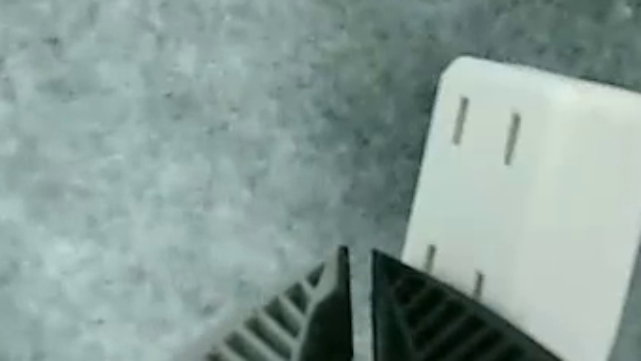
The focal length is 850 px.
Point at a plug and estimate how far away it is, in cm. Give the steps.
Pixel: (542, 162)
Edge pixels: (502, 314), (561, 75)
Apparent size = √((561 − 502)² + (314 − 75)²) = 246 px
True size ≈ 3.1 cm
Distance from the camera = focal length × true size / apparent size = 850 × 3.1 / 246 = 10.7 cm
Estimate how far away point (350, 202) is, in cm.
13.6
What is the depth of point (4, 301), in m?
0.13
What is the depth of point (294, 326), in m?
0.10
